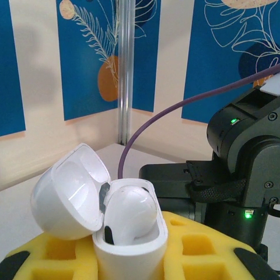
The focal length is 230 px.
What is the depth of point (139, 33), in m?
0.794
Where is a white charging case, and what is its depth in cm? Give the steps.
Location: (129, 254)
Endpoints: (51, 167), (161, 260)
Span in the image = √((161 - 51)² + (260 - 167)²) = 144 px
Physical span ≈ 3.8 cm
Distance = focal length · physical span / span in the image = 230 · 3.8 / 144 = 6.1 cm
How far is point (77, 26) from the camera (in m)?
0.664
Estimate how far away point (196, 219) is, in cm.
20.7
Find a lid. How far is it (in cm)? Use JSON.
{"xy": [66, 199], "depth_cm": 6.0}
